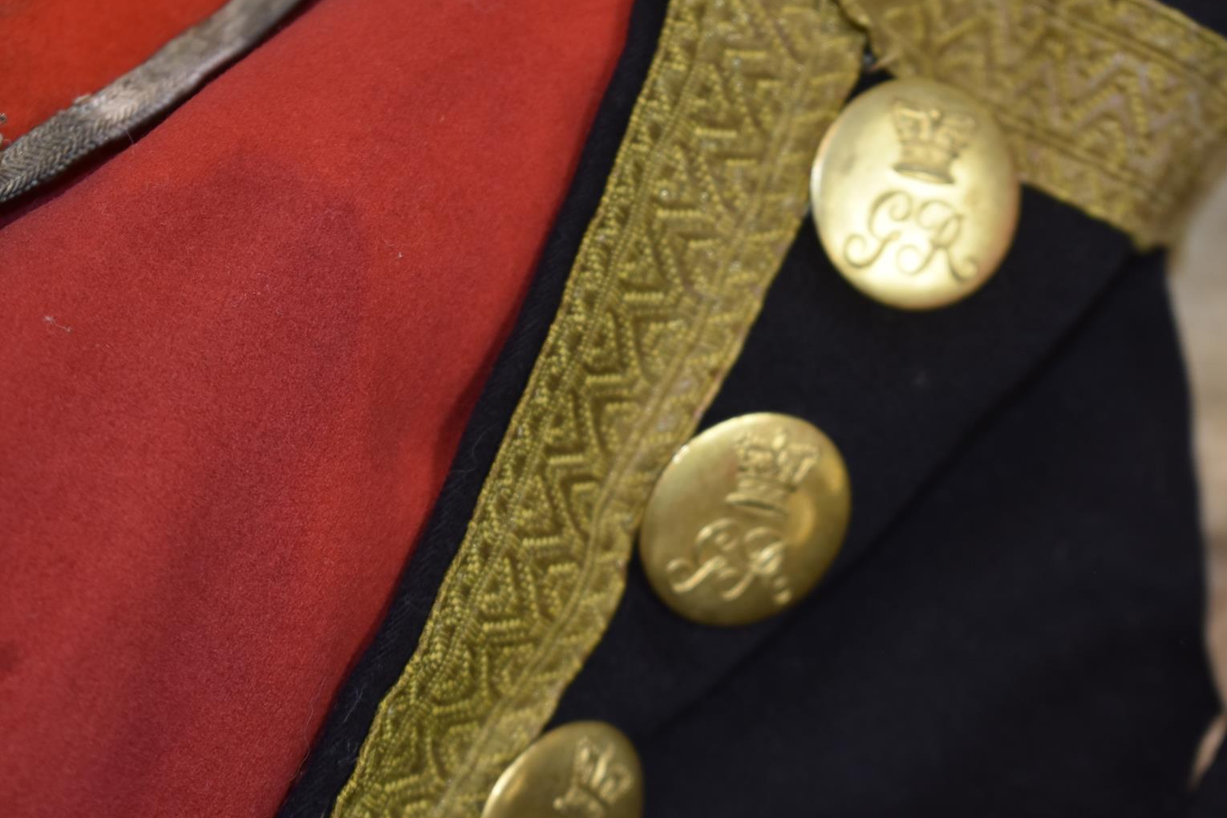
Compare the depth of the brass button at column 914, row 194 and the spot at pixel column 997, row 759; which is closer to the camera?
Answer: the brass button at column 914, row 194
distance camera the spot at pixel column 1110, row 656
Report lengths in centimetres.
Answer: approx. 23.2cm
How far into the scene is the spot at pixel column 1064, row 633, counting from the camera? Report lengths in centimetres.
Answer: approx. 23.0cm
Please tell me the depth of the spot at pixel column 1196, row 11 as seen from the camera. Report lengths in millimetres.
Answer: approx. 203mm
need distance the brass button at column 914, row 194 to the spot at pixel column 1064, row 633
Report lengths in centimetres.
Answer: approx. 6.3cm
